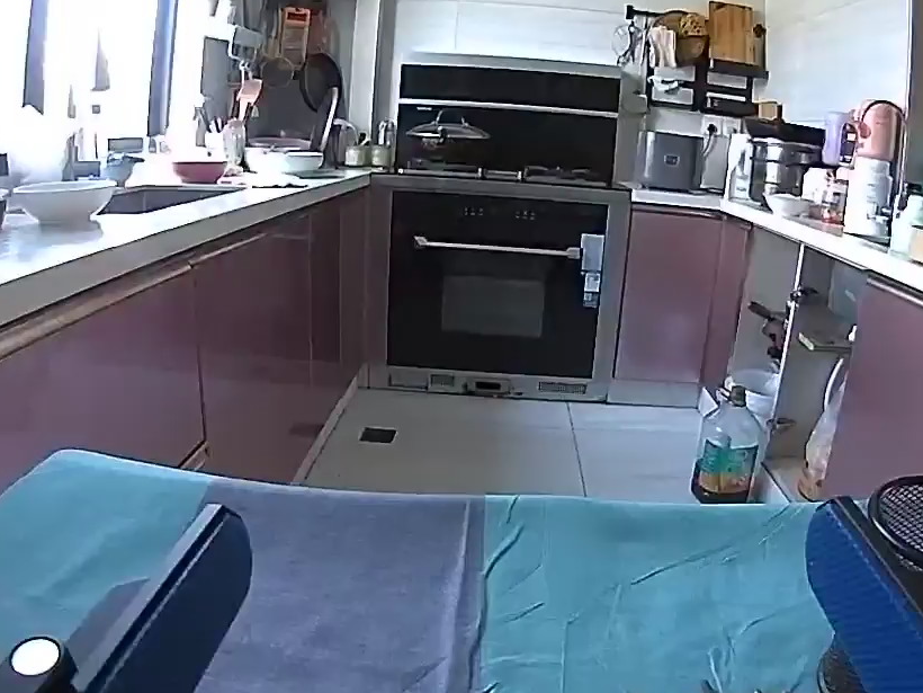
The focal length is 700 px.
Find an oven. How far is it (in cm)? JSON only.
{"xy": [504, 278], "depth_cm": 225.8}
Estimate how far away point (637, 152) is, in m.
2.465
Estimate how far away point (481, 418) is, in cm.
219.9
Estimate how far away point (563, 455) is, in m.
1.982
